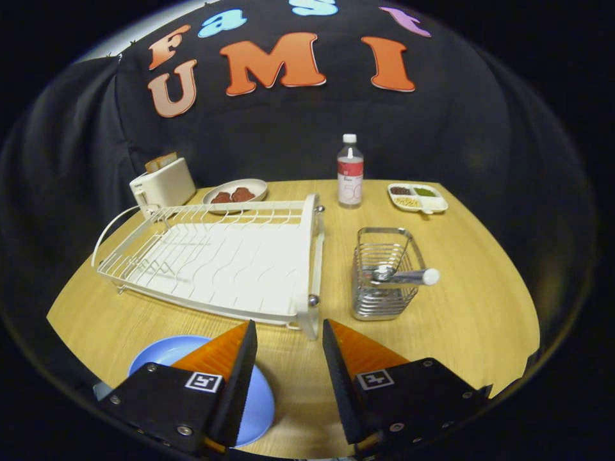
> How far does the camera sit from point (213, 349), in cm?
9.3 cm
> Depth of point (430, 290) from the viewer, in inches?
11.4 in
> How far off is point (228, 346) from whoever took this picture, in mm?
99 mm
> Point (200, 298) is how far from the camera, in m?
0.290 m
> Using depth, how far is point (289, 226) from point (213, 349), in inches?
13.4 in
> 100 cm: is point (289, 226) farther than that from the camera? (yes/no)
No
